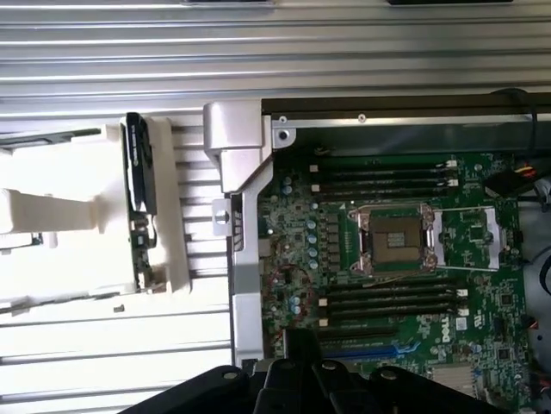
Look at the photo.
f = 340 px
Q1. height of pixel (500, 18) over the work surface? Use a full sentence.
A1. Pixel (500, 18) is 0.0 centimeters above the work surface.

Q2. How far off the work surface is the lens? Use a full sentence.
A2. The lens's height over the work surface is 37.6 centimeters.

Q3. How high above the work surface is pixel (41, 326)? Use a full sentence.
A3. Relative to the work surface, the height of pixel (41, 326) is 0.0 centimeters.

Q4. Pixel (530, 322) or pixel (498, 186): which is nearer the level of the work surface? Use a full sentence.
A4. Of pixel (530, 322) and pixel (498, 186), pixel (530, 322) is lower.

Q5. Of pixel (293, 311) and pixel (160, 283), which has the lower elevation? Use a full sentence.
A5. The one that's lower is pixel (293, 311).

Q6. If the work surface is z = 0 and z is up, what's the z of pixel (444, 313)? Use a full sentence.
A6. Relative to the work surface, the height of pixel (444, 313) is 1.5 centimeters.

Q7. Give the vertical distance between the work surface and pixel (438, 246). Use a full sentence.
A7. Relative to the work surface, the height of pixel (438, 246) is 2.4 centimeters.

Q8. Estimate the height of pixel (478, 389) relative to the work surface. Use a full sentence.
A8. Pixel (478, 389) is 1.5 centimeters above the work surface.

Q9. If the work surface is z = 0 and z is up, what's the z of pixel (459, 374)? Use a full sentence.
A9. Pixel (459, 374) is 1.9 centimeters above the work surface.

